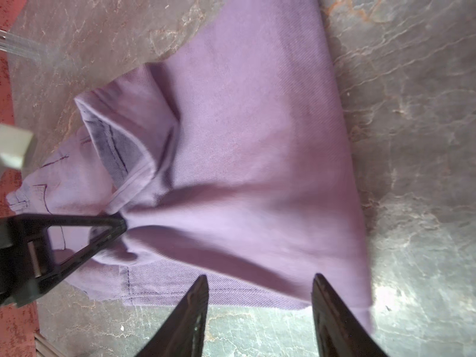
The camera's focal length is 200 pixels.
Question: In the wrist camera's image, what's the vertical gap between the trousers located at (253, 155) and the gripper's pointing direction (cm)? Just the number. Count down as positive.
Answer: -3.3

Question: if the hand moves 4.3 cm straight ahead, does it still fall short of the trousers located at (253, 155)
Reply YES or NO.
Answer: YES

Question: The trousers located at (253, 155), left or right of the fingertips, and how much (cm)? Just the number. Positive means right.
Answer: -0.4

